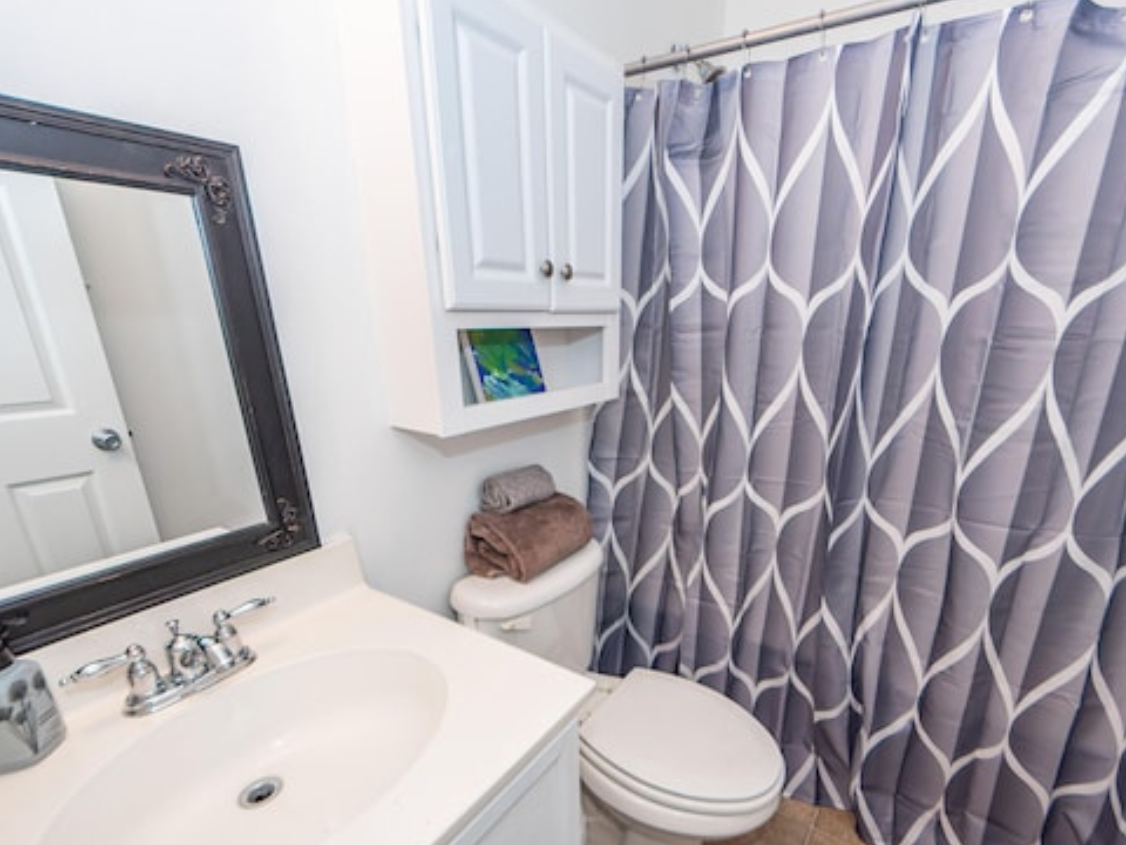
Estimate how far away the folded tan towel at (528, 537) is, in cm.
120.4
